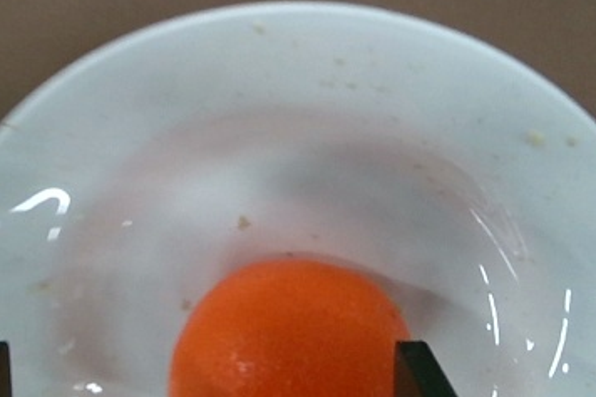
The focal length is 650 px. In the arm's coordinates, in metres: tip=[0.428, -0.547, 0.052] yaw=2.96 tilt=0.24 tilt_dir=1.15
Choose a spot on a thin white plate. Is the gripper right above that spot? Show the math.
Thin white plate: pixel (370, 139)
Going straight down, the gripper lands at: (208, 330)
Error right in the image: about 0.046 m
Error up in the image: about 0.041 m
Image right, in the arm's axes = (cos(yaw), sin(yaw)) = (cos(2.96), sin(2.96)) = (-0.984, 0.181)
Image up, in the arm's axes = (-sin(yaw), cos(yaw)) = (-0.181, -0.984)
Move = error right * image right + error up * image up = 0.046 * (-0.984, 0.181) + 0.041 * (-0.181, -0.984) = (-0.053, -0.032) m
Goal = tip + move = (0.428, -0.547) + (-0.053, -0.032) = (0.375, -0.579) m
Distance to move = sqrt((-0.053)^2 + (-0.032)^2) = 0.062 m
Lined up (within 0.02 m)? 0.062 >= 0.02, so no
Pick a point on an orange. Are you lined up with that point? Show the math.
Orange: pixel (282, 357)
Going straight down, the gripper lands at: (208, 330)
Error right in the image: about 0.020 m
Error up in the image: about 0.000 m
Image right, in the arm's axes = (cos(yaw), sin(yaw)) = (cos(2.96), sin(2.96)) = (-0.984, 0.181)
Image up, in the arm's axes = (-sin(yaw), cos(yaw)) = (-0.181, -0.984)
Move = error right * image right + error up * image up = 0.020 * (-0.984, 0.181) + 0.000 * (-0.181, -0.984) = (-0.020, 0.004) m
Goal = tip + move = (0.428, -0.547) + (-0.020, 0.004) = (0.408, -0.543) m
Distance to move = sqrt((-0.020)^2 + 0.004^2) = 0.02040 m
Lined up (within 0.02 m)? 0.02040 >= 0.02, so no
